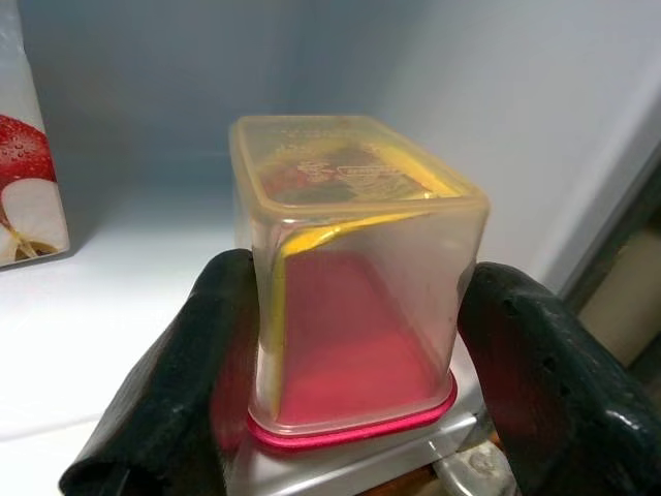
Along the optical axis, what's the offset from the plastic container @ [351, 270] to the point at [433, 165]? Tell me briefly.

0.025 m.

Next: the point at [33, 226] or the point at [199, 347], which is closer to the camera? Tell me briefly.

The point at [199, 347] is the nearer one.

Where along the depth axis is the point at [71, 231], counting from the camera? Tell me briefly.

That's 0.194 m.

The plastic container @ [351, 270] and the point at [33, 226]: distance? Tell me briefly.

About 0.158 m.

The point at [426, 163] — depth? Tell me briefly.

About 0.111 m.

